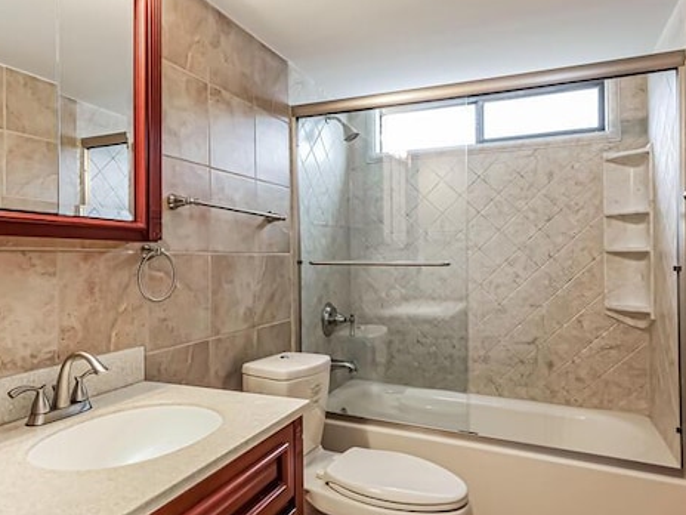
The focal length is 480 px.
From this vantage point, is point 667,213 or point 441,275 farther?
point 441,275

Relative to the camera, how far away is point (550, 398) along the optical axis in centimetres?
277

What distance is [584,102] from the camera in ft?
9.14

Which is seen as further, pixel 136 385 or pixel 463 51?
pixel 463 51

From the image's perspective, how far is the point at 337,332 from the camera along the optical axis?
262cm

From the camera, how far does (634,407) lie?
2.61 m

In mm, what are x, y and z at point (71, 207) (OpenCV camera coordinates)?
(-706, -128, 1212)

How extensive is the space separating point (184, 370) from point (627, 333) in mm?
2281

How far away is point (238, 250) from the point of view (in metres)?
1.99

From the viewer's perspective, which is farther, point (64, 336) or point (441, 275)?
point (441, 275)

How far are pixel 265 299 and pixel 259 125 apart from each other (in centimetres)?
79

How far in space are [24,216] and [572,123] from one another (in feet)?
8.97

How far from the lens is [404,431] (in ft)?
7.31

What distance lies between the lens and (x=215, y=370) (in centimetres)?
182

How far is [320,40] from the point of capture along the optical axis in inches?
85.8

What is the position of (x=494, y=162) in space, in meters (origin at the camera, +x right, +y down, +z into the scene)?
(0.88, -0.56, 2.89)

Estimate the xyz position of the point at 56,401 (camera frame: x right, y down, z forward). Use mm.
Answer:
(-698, 352, 1129)

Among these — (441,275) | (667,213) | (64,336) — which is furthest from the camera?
(441,275)

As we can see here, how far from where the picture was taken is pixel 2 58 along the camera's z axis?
1062 mm

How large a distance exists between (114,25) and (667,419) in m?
2.55

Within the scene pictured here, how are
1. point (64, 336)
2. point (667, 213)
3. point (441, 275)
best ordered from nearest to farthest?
point (64, 336), point (667, 213), point (441, 275)

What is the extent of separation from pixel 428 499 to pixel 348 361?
42.3 inches

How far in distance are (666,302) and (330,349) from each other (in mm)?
1537
